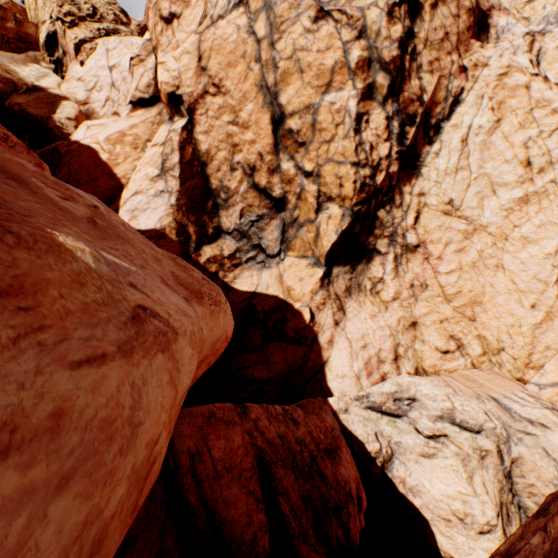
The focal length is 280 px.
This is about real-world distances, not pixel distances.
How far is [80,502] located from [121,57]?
43.9 meters

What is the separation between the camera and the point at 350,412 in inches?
480

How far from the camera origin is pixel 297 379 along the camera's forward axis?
13.5 meters

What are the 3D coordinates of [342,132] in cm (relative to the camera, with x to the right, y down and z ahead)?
(321, -743, 1419)

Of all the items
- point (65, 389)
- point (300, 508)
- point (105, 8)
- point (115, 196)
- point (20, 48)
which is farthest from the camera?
point (20, 48)

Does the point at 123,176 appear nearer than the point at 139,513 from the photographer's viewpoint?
No

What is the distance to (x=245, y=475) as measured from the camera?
7.77 meters

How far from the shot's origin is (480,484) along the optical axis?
33.6ft

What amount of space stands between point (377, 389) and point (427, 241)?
29.0 ft

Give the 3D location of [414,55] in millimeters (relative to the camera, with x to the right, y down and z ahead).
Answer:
(7008, -11560, 14422)

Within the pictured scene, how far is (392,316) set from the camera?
15.5m

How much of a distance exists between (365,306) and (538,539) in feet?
44.6

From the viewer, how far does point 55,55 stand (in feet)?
115

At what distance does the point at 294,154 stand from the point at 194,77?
294 inches

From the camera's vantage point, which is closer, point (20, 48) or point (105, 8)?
point (105, 8)

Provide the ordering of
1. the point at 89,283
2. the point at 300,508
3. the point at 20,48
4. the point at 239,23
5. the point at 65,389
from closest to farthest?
1. the point at 65,389
2. the point at 89,283
3. the point at 300,508
4. the point at 239,23
5. the point at 20,48

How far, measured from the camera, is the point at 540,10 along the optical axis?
688 inches

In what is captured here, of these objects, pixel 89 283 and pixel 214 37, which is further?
pixel 214 37

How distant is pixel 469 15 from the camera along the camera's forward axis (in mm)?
14836

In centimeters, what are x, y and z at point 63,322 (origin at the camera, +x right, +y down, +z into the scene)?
(-176, 35, 227)

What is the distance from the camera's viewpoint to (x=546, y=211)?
609 inches

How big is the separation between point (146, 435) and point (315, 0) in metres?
18.6

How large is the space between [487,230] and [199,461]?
714 inches
